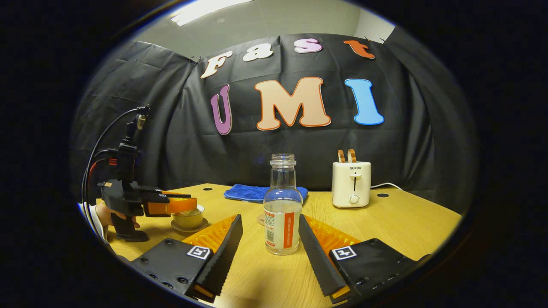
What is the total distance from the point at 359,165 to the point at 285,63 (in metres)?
0.76

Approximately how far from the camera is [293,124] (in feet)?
2.06

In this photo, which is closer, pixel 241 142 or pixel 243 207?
pixel 243 207

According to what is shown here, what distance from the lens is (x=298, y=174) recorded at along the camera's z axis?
642 millimetres

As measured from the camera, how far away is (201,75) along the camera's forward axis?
91.6 centimetres

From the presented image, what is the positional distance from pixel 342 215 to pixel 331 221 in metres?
0.05

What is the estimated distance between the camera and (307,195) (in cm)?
57.4

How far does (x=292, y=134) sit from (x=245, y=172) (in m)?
0.34

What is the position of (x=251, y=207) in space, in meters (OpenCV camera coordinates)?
(-0.082, 0.197, 0.445)

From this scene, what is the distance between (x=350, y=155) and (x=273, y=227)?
39.7 centimetres

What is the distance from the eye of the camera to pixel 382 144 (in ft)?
1.59

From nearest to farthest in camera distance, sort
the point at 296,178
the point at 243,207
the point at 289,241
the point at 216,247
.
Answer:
the point at 216,247 < the point at 289,241 < the point at 243,207 < the point at 296,178

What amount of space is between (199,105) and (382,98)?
1191 millimetres

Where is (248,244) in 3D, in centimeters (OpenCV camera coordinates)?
(-5.2, 19.6, 21.6)

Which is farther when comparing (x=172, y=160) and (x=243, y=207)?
(x=172, y=160)

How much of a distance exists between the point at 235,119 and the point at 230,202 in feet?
1.69

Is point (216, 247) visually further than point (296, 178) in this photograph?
No

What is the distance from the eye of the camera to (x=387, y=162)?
48.0cm

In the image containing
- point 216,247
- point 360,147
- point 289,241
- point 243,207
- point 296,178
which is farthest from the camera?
point 296,178

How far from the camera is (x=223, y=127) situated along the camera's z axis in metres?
0.76

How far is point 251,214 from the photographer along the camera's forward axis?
382 millimetres

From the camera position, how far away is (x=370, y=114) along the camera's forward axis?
0.50 m

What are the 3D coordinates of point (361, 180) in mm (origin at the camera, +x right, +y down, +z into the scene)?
(254, 76, 342)
